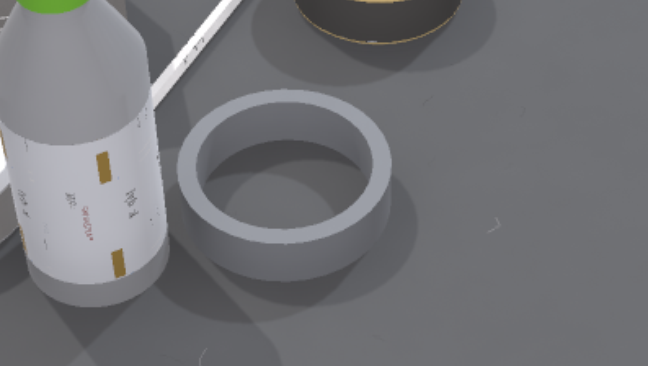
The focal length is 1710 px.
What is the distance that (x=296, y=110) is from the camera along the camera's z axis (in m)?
0.76

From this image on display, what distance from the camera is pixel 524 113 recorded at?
2.584ft

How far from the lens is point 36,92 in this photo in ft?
2.06

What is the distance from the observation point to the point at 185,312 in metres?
0.71

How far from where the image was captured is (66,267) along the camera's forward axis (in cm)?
69.5

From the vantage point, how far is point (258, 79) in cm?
80.6

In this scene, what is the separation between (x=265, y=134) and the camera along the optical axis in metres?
0.77

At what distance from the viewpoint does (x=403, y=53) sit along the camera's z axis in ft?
2.68
